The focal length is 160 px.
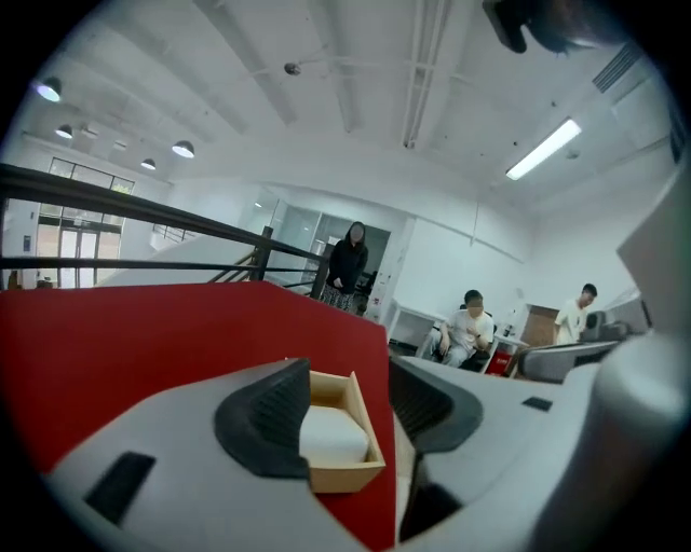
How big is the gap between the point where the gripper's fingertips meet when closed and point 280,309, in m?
0.634

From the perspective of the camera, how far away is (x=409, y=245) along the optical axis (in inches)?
102.79

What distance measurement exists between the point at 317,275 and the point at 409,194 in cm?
211.7

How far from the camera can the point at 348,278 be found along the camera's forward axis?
6.474 feet

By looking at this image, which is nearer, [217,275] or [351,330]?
[351,330]

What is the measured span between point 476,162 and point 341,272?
3.073m

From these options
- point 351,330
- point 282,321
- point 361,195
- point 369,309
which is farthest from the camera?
point 369,309

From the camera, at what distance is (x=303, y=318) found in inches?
26.01

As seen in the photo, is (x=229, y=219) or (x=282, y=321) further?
(x=229, y=219)

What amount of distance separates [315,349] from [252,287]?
0.584 m

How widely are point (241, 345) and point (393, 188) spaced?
304.3 centimetres

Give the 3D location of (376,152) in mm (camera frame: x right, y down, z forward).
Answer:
(523, -2381, 2644)

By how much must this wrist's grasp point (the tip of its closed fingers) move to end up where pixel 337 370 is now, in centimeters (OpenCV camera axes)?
(-3.9, 19.8, 28.5)

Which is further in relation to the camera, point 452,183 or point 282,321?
point 452,183

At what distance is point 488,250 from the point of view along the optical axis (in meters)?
2.385

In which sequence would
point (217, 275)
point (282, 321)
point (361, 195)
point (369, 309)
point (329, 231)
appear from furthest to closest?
point (329, 231) > point (369, 309) > point (361, 195) > point (217, 275) > point (282, 321)

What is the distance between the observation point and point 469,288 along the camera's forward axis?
2.446 metres

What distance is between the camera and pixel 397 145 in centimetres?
255.2

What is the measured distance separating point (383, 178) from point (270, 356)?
3.121 m

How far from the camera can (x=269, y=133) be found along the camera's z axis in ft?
9.960

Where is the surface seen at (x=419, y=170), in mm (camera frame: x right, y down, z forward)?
(1295, -1944, 2534)

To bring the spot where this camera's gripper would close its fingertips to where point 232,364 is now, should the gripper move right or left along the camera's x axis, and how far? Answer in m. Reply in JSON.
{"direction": "left", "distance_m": 0.260}

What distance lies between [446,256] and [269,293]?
2729 millimetres

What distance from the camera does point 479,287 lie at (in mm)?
2416

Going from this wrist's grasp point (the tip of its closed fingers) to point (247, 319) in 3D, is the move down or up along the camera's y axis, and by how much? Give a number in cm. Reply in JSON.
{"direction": "down", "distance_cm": 9.4}

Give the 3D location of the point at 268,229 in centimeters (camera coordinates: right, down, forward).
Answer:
(-159.7, -93.7, 294.9)

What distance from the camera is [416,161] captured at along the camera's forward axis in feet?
8.329
